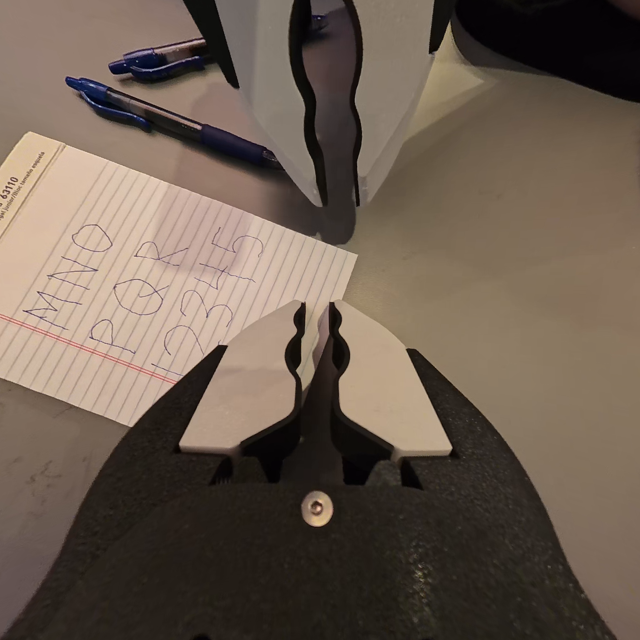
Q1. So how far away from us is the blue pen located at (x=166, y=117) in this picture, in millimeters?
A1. 158mm

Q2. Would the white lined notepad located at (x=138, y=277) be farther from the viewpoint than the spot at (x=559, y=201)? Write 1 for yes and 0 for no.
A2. 0

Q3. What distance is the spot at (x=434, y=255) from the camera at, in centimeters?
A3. 16.4cm

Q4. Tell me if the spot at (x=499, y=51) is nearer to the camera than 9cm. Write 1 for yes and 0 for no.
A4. 0

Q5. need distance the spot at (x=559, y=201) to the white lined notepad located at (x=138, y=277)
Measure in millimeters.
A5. 263mm

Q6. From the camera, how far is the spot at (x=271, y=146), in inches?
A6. 4.5in

